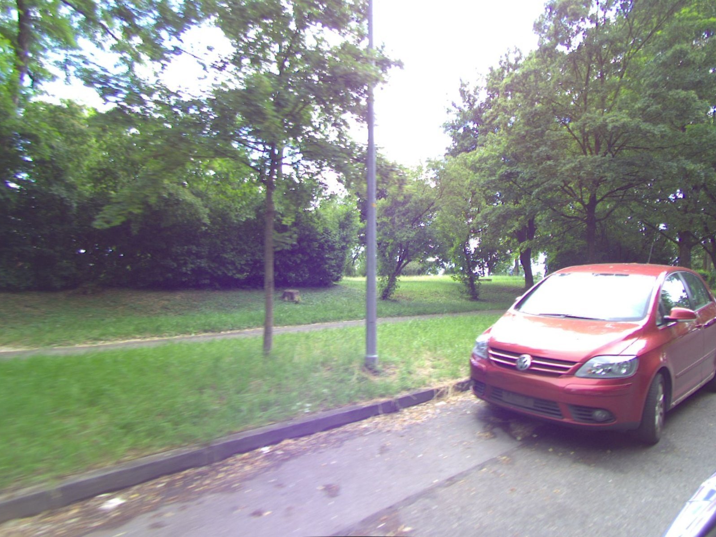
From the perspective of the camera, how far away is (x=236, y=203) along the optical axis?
47.3ft

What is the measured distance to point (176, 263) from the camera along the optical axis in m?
13.6

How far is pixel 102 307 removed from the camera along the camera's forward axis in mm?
11592

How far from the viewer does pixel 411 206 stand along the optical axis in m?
18.8

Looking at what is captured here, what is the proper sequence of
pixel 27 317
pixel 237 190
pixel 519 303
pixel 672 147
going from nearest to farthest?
pixel 519 303 → pixel 27 317 → pixel 672 147 → pixel 237 190

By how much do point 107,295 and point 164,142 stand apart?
9205 millimetres

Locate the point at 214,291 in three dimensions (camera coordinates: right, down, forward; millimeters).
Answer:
(-4677, 736, 14524)

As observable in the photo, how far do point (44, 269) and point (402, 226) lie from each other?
11.4 m

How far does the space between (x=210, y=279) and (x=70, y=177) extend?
5.01 meters

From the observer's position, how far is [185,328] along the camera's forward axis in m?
10.3

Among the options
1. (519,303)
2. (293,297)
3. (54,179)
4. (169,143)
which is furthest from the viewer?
(293,297)

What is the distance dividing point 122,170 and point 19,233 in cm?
332

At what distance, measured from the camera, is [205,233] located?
14586 mm

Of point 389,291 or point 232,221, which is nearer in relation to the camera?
point 232,221

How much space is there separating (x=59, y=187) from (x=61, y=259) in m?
2.67

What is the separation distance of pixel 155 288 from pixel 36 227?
3426mm

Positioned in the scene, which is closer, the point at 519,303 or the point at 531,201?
the point at 519,303

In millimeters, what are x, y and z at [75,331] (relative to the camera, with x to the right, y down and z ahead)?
(-5840, 1263, 9250)

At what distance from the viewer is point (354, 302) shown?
15.2 metres

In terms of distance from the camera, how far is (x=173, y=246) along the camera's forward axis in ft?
44.7

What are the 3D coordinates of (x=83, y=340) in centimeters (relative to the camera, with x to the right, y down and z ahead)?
(-546, 138, 886)

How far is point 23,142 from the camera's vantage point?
10220mm

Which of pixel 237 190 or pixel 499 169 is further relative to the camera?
pixel 237 190
